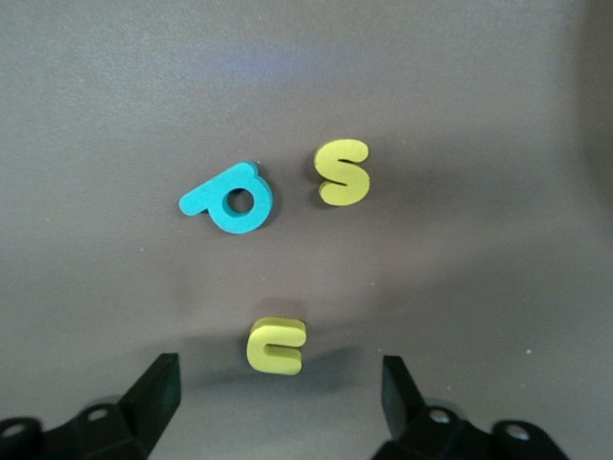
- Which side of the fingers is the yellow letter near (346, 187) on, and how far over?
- 1.0 inches to the right
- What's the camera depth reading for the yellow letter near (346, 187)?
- About 5.5 inches
